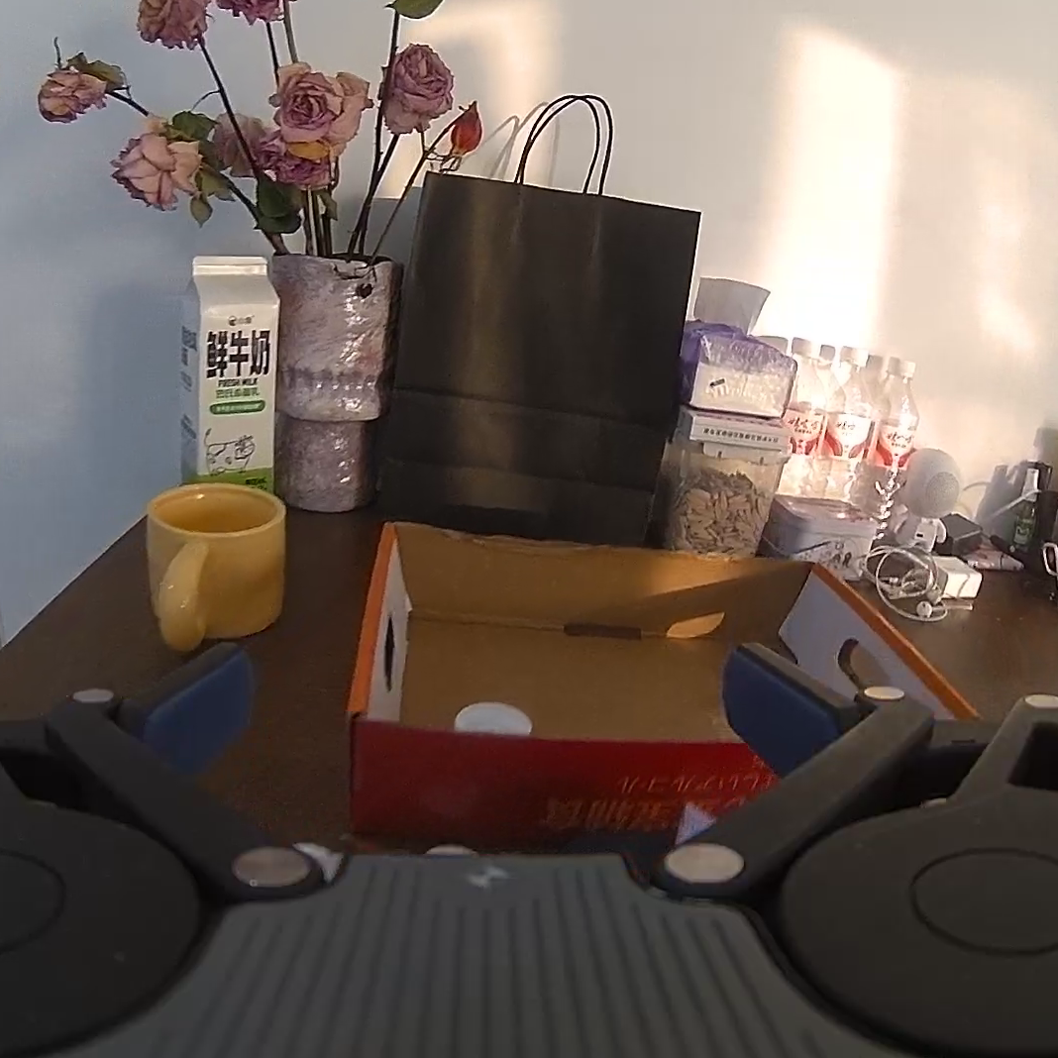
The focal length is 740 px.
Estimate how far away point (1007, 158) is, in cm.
69.1
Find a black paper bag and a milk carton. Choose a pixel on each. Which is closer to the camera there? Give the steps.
Black paper bag: at (530, 418), depth ≈ 67.4 cm
Milk carton: at (233, 306), depth ≈ 58.5 cm
Comparison: 58.5 < 67.4
Closer to the camera: milk carton
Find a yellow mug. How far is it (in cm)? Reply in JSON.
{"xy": [216, 539], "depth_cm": 43.3}
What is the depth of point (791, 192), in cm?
71.6
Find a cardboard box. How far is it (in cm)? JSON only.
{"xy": [606, 641], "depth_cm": 52.5}
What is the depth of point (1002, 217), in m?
0.713
